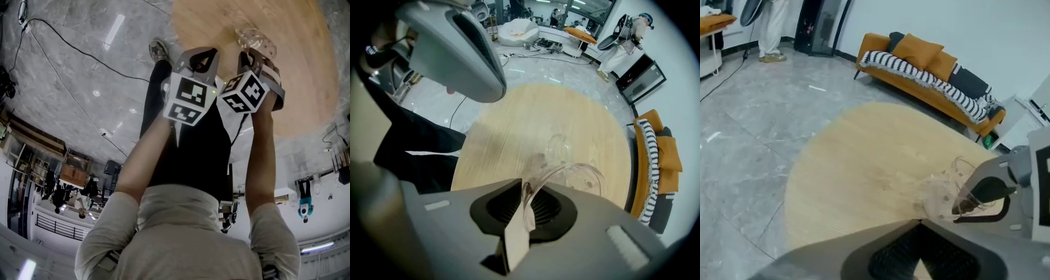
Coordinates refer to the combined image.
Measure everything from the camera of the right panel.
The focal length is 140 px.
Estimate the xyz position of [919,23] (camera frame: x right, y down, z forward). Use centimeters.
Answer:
(44.1, -142.2, 134.5)

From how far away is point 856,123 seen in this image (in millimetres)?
309

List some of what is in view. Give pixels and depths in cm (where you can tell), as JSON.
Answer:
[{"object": "tabletop", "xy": [858, 169], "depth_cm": 22.9}, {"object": "cup", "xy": [947, 191]}, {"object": "orange sofa", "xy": [925, 73], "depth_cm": 125.3}]

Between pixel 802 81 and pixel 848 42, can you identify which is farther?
pixel 848 42

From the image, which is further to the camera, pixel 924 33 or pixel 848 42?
pixel 848 42

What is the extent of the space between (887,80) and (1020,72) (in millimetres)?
1710

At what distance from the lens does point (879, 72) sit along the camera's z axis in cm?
129.4

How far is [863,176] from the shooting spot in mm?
222

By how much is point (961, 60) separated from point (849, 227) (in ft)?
6.397

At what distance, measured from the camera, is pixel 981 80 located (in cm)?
133.7

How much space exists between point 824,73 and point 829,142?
4.852ft

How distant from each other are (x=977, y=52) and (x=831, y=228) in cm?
201.9

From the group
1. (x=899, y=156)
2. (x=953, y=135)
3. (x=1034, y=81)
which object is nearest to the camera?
(x=899, y=156)

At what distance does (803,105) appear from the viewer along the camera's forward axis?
989 mm

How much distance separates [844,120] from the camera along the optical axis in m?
0.307

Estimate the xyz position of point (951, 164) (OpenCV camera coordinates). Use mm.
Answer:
(176, 59, 284)

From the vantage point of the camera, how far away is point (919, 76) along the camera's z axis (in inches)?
46.36

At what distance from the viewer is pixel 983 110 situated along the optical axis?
3.703ft
